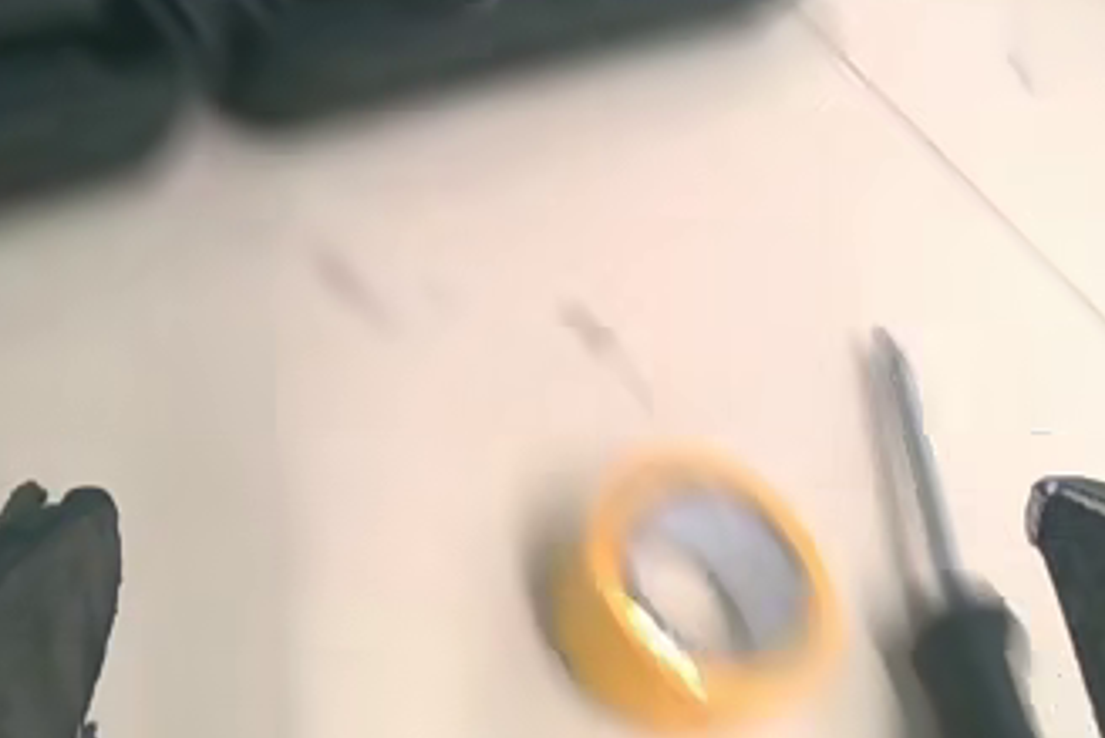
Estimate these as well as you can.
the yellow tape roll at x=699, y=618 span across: 4.2 cm.
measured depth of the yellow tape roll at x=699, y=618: 21.6 cm.
